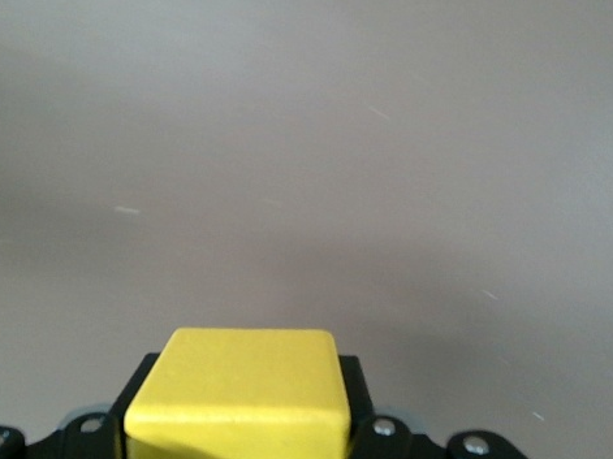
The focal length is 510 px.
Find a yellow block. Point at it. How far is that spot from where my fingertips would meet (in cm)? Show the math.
Where the fingertips would meet: pixel (255, 382), depth ≈ 16.4 cm
Yellow block: pixel (237, 424), depth ≈ 11.4 cm
Forward = object depth - fingertip depth = 11.4 - 16.4 = -5.0 cm
Right of the fingertips ≈ -0.1 cm
Down from the fingertips ≈ -0.9 cm
Total distance = √(forward² + right² + down²) = √((-5.0)² + (-0.1)² + (-0.9)²) = 5.1 cm
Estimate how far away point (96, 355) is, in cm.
38.9
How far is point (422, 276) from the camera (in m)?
0.361
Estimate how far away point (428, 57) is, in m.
0.340
